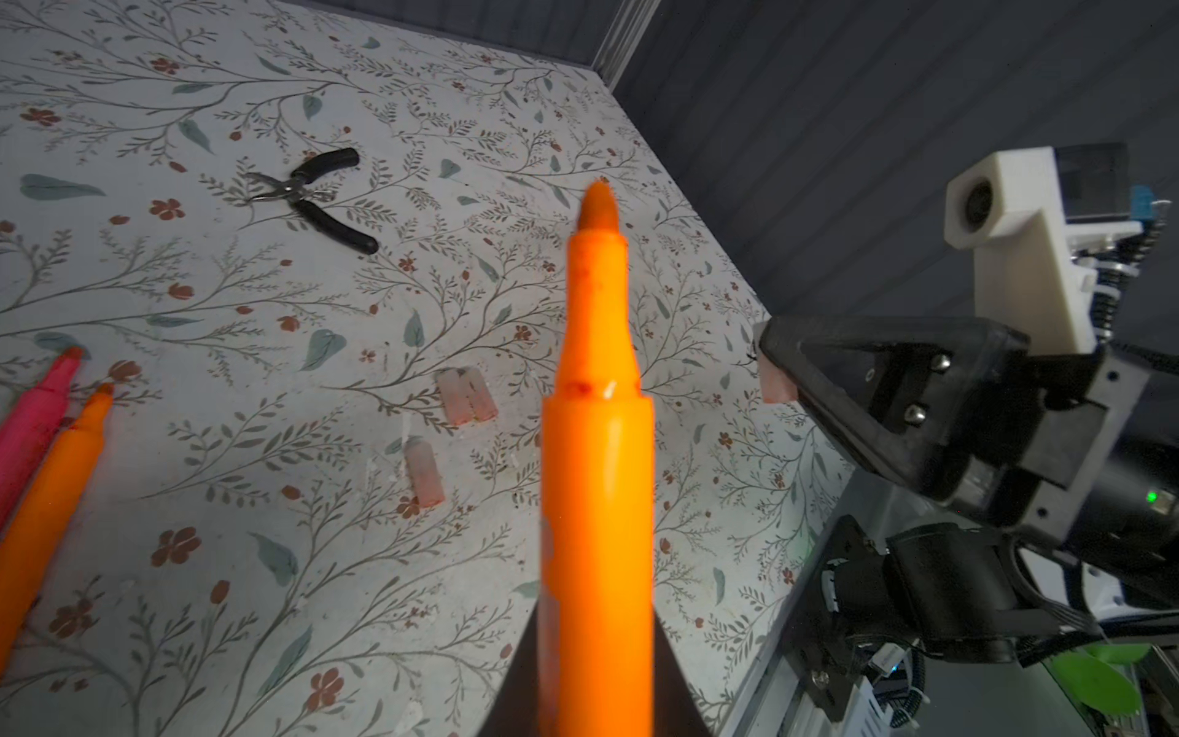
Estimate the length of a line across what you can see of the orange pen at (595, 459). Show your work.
Physical size: about 1.4 cm
Endpoints: (541, 459), (653, 459)
Size in pixels = 653 - 541 = 112 px
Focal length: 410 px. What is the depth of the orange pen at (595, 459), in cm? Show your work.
Distance from the camera = focal length * physical size / size in pixels = 410 * 1.4 / 112 = 5.1 cm
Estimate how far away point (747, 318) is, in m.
0.579
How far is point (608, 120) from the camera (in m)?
0.646
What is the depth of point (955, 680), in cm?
44.4
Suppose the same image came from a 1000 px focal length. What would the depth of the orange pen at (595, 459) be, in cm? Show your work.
Distance from the camera = focal length * physical size / size in pixels = 1000 * 1.4 / 112 = 12.5 cm
